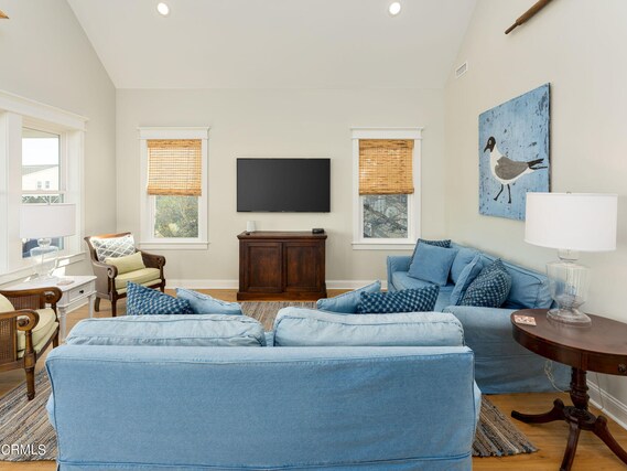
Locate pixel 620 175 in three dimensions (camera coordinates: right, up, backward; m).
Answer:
(1.88, 0.37, -2.56)

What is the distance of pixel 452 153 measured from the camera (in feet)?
18.6

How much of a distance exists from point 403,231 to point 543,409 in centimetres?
369

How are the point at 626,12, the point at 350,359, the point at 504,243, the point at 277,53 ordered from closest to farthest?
the point at 350,359 → the point at 626,12 → the point at 504,243 → the point at 277,53

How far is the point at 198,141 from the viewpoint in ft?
19.3

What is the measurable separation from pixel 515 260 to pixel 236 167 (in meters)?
3.81

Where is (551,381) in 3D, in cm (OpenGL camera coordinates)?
(165, -101, -288)

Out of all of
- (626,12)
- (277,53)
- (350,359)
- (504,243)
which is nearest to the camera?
(350,359)

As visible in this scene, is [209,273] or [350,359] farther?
[209,273]

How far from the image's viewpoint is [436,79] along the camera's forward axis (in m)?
5.79

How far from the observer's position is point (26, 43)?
154 inches

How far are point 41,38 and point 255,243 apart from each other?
127 inches

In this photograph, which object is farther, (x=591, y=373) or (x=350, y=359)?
(x=591, y=373)

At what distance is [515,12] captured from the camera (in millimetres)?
3876

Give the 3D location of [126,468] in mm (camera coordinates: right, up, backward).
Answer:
(-737, -914, -1573)

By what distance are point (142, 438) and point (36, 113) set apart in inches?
156

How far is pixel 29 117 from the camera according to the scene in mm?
4058

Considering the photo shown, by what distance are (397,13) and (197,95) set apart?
114 inches

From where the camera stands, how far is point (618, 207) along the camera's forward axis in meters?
2.57

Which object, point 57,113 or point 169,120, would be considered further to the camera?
point 169,120

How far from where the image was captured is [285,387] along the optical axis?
1545mm

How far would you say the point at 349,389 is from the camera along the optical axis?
156cm

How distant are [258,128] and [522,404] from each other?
15.3ft
